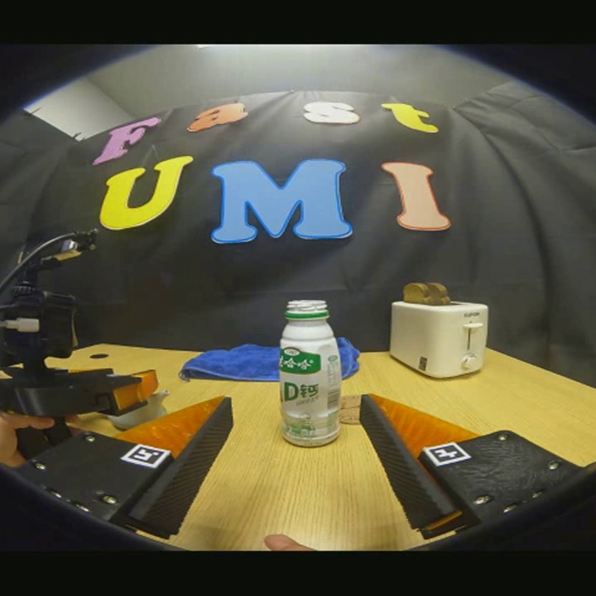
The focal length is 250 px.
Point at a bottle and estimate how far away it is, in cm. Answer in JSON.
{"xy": [310, 377], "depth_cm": 22.7}
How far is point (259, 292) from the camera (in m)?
0.621
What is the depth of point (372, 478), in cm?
17.0
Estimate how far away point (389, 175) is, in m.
0.545
